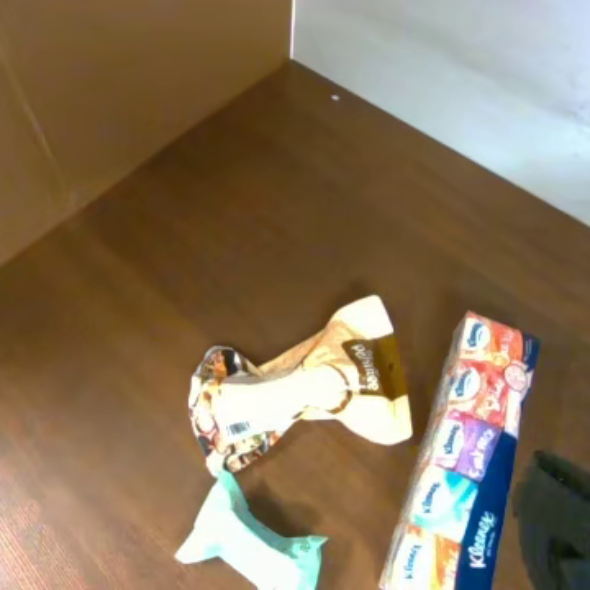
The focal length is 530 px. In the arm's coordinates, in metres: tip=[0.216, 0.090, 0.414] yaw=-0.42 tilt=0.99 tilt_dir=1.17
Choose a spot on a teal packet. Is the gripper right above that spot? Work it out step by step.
Teal packet: at (276, 559)
Going straight down, the gripper lands at: (264, 585)
Error right in the image ≈ 0.010 m
Error up in the image ≈ 0.017 m
Image right, in the arm's axes = (cos(yaw), sin(yaw)) = (cos(-0.42), sin(-0.42)) = (0.913, -0.408)
Image up, in the arm's axes = (-sin(yaw), cos(yaw)) = (0.408, 0.913)
Move = error right × image right + error up × image up = 0.010 × (0.913, -0.408) + 0.017 × (0.408, 0.913) = (0.016, 0.011) m
Target = tip + move = (0.216, 0.090) + (0.016, 0.011) = (0.232, 0.101) m
Distance to move = √(0.016² + 0.011²) = 0.019 m
Lined up (within 0.02 m)? 0.019 < 0.02, so yes
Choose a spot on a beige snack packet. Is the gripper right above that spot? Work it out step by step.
Beige snack packet: at (333, 379)
Going straight down, the gripper lands at: (264, 585)
Error right in the image ≈ 0.067 m
Error up in the image ≈ 0.177 m
Image right, in the arm's axes = (cos(yaw), sin(yaw)) = (cos(-0.42), sin(-0.42)) = (0.913, -0.408)
Image up, in the arm's axes = (-sin(yaw), cos(yaw)) = (0.408, 0.913)
Move = error right × image right + error up × image up = 0.067 × (0.913, -0.408) + 0.177 × (0.408, 0.913) = (0.133, 0.134) m
Target = tip + move = (0.216, 0.090) + (0.133, 0.134) = (0.349, 0.224) m
Distance to move = √(0.133² + 0.134²) = 0.189 m
Lined up (within 0.02 m)? 0.189 ≥ 0.02, so no
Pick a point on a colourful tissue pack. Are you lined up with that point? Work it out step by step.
Colourful tissue pack: at (449, 525)
Going straight down, the gripper lands at: (264, 585)
Error right in the image ≈ 0.151 m
Error up in the image ≈ 0.042 m
Image right, in the arm's axes = (cos(yaw), sin(yaw)) = (cos(-0.42), sin(-0.42)) = (0.913, -0.408)
Image up, in the arm's axes = (-sin(yaw), cos(yaw)) = (0.408, 0.913)
Move = error right × image right + error up × image up = 0.151 × (0.913, -0.408) + 0.042 × (0.408, 0.913) = (0.155, -0.023) m
Target = tip + move = (0.216, 0.090) + (0.155, -0.023) = (0.371, 0.067) m
Distance to move = √(0.155² + (-0.023)²) = 0.157 m
Lined up (within 0.02 m)? 0.157 ≥ 0.02, so no
